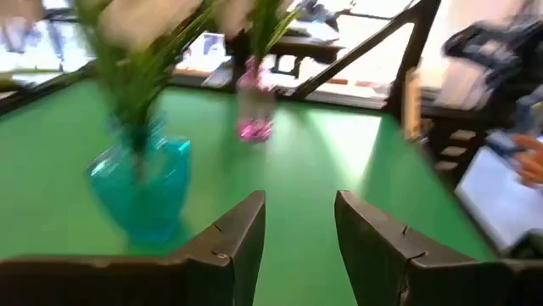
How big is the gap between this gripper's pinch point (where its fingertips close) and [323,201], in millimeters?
285

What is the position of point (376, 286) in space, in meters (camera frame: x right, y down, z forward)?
(0.026, 0.033, 0.070)

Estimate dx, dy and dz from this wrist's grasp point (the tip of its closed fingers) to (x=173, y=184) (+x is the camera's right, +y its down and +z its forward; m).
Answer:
(-0.107, 0.009, 0.157)

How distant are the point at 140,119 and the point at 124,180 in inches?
2.34

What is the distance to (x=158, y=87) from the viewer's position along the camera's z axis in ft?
0.700

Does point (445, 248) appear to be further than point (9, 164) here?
No

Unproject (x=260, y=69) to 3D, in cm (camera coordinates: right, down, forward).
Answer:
(-2.3, -14.4, 45.6)

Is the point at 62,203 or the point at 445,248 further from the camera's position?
the point at 62,203

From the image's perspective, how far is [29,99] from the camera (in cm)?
55.4

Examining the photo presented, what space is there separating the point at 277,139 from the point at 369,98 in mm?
311

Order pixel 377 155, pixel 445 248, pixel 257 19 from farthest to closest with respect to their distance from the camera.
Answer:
pixel 377 155 > pixel 257 19 > pixel 445 248

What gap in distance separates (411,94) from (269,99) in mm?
345

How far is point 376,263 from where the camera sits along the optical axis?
7.0 centimetres

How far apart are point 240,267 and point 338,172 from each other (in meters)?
0.401

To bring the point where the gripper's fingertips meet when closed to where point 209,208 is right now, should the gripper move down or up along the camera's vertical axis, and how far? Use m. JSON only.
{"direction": "down", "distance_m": 0.047}

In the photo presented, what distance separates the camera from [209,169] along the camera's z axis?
1.374ft

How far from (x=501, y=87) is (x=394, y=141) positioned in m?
0.280

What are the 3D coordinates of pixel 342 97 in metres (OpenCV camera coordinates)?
(0.179, -0.153, 0.716)

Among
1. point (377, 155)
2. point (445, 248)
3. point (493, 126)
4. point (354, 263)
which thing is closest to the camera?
point (445, 248)

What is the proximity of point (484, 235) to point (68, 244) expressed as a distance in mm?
498

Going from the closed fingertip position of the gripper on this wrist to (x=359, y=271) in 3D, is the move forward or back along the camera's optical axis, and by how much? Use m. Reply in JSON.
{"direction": "back", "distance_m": 0.030}

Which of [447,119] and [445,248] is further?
[447,119]

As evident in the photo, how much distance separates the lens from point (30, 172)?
1.205 ft

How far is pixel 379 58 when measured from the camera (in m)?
0.627

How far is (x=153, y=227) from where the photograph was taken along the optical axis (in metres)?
0.268

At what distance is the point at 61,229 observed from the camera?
295 mm

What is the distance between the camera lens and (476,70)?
24.83 inches
